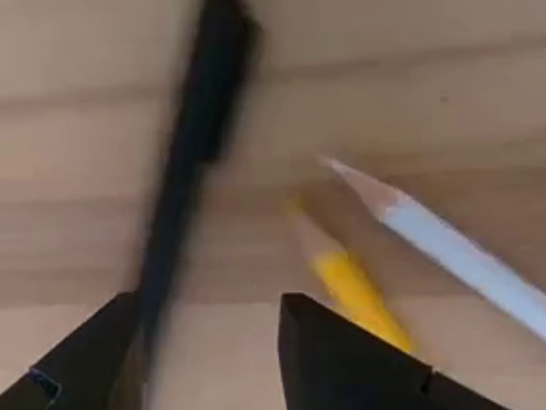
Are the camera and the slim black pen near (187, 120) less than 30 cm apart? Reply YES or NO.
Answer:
YES
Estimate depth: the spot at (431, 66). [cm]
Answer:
roughly 12.3 cm
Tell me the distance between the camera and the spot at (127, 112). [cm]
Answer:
roughly 13.1 cm
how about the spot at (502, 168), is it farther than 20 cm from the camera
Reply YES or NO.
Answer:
NO
